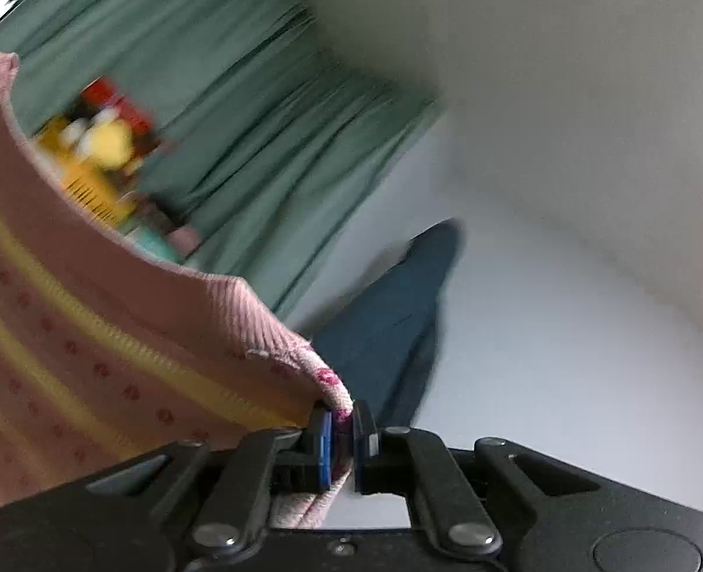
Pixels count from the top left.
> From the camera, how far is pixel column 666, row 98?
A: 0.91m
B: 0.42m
A: 0.91m
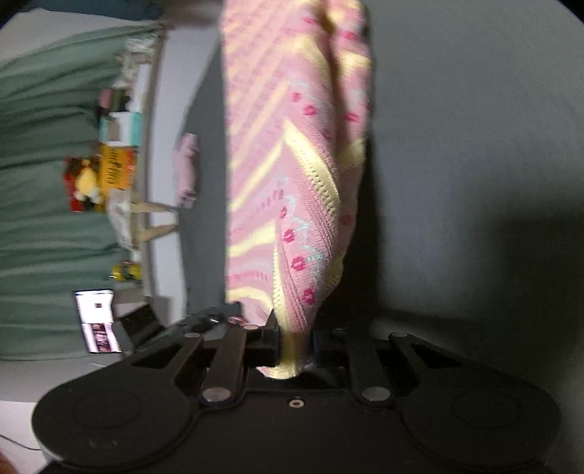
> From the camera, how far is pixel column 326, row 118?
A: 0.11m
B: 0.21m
A: 0.11m
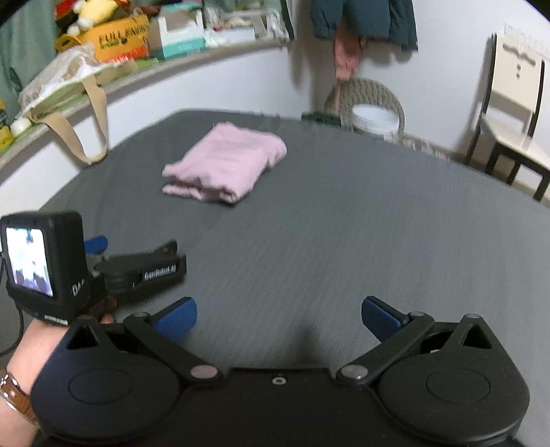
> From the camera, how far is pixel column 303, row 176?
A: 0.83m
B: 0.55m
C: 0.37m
C: 0.37m
